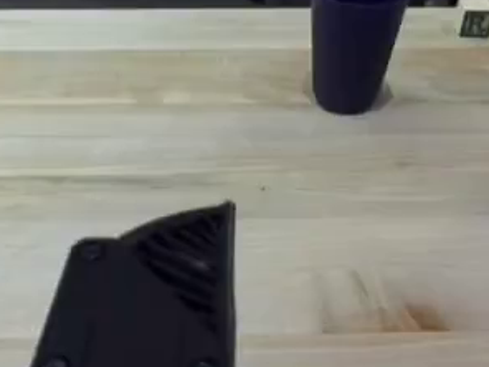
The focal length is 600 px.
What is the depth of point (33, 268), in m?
0.388
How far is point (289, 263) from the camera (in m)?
0.391
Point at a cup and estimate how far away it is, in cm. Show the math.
Location: (344, 19)
Edge pixels: (313, 39), (395, 39)
Apparent size = 395 − 313 = 82 px
Actual size ≈ 6.3 cm
Depth = focal length × actual size / apparent size = 600 × 6.3 / 82 = 46.1 cm
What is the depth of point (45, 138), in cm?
48.7
